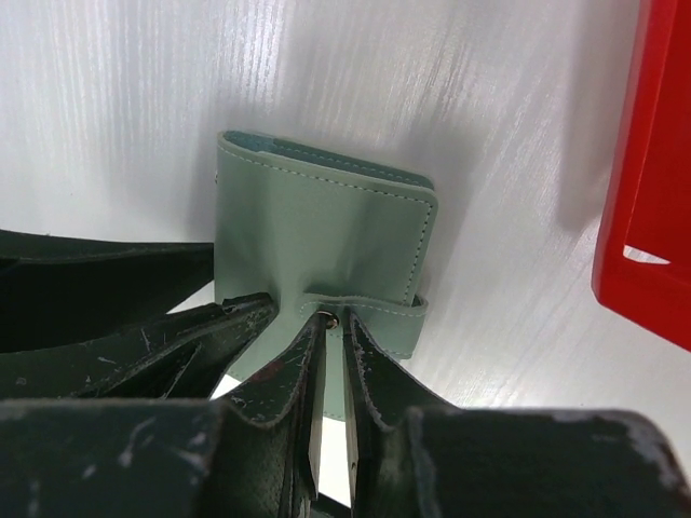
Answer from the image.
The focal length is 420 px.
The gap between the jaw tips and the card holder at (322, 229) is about 3.3 cm.
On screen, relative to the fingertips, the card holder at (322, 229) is higher.
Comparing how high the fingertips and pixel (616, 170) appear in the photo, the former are lower.
